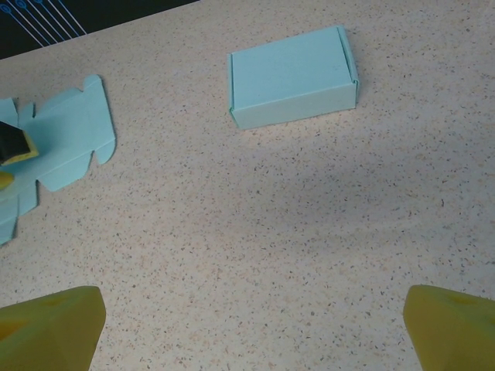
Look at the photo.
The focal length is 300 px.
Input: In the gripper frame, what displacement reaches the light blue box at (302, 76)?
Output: right by 6.1 cm; up by 3.2 cm; forward by 31.5 cm
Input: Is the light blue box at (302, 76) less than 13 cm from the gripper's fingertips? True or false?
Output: false
